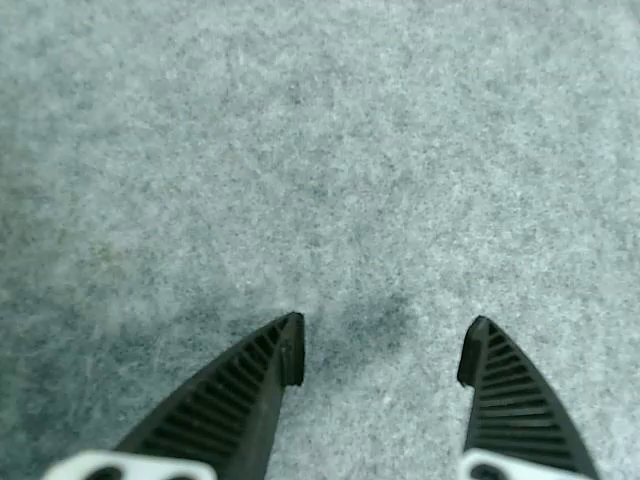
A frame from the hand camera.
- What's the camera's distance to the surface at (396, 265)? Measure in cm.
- ~14.8 cm
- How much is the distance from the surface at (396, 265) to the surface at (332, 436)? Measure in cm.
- ~5.6 cm
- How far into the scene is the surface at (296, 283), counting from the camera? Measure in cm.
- ~14.1 cm
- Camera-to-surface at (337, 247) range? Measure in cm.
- ~14.6 cm
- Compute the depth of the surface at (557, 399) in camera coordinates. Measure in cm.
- ~8.6 cm
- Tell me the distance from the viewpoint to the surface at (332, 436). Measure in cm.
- ~13.2 cm
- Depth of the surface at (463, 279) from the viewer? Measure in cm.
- ~15.1 cm
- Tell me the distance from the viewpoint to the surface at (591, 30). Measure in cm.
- ~19.1 cm
